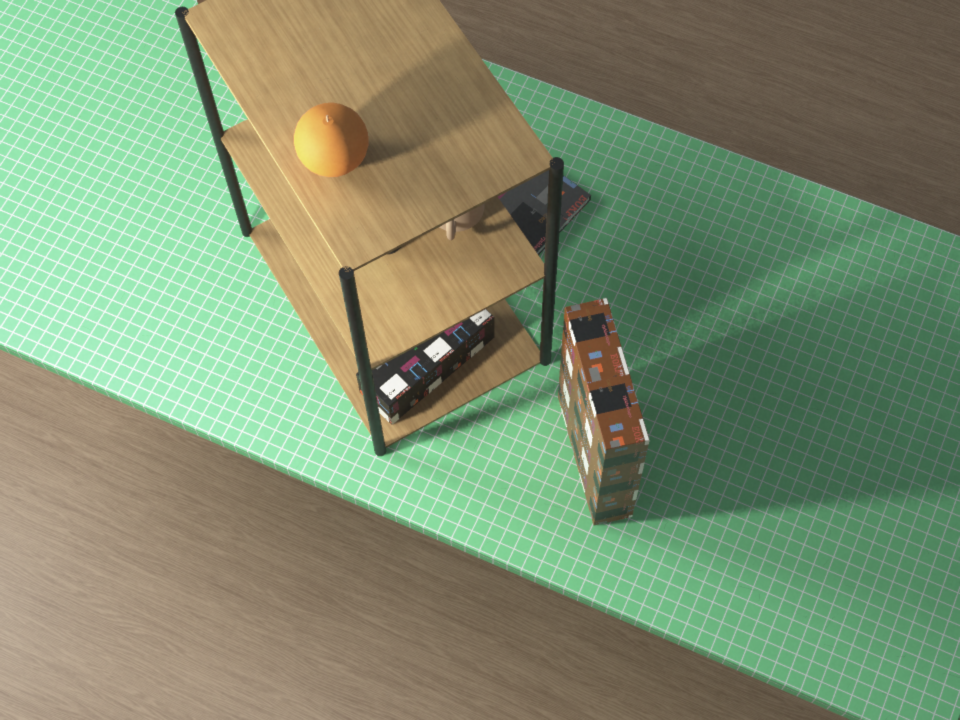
**Question:** Looking at this photo, what's the depth of the point at (470, 156) (m)?
**Answer:** 1.82 metres.

**Question:** the depth at the box located at (428, 365) (m)?
**Answer:** 2.22 metres.

**Question:** Work out which of the point at (435, 669) and the point at (485, 342) is closer to the camera.
**Answer:** The point at (485, 342).

**Question:** Give me the range from the camera to the point at (136, 354). Give it in m.
**Answer:** 2.32 metres.

**Question:** What depth would a depth sensor at the camera report for the point at (453, 312) (m)?
**Answer:** 2.04 metres.

**Question:** What's the range from the camera to the point at (540, 573) (m)?
**Answer:** 2.17 metres.

**Question:** Guess how far the point at (803, 480) is from the lens. Give it in m.
**Answer:** 2.22 metres.

